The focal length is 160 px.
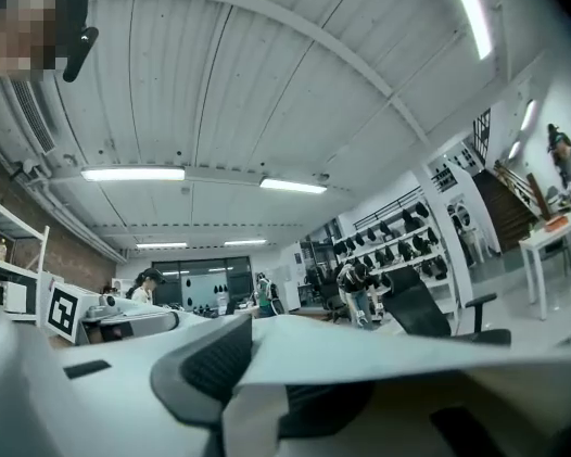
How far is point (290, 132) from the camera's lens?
196.5cm

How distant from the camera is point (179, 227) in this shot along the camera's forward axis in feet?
11.107

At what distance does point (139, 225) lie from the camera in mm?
2817

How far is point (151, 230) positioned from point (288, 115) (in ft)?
11.872

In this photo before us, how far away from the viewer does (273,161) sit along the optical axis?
237.7cm

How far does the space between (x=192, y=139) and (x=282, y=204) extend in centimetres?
235.5

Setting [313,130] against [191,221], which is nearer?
[313,130]

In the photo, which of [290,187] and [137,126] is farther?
[290,187]

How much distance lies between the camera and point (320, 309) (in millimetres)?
4467

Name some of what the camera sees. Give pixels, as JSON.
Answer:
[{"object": "black office chair", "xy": [436, 309]}, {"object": "pale tablecloth", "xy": [405, 355]}]

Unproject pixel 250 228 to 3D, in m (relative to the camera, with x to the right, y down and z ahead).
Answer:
(-0.950, -0.003, 4.337)

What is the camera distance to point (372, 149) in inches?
101.94

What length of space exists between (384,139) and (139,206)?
447.4cm

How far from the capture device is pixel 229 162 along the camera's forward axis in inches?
84.31

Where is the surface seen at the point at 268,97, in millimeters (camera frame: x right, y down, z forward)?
(-137, -1368, 1446)

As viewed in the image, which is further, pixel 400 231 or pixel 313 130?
pixel 400 231

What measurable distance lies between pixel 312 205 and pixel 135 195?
373.8 cm

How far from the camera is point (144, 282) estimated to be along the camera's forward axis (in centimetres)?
130.8
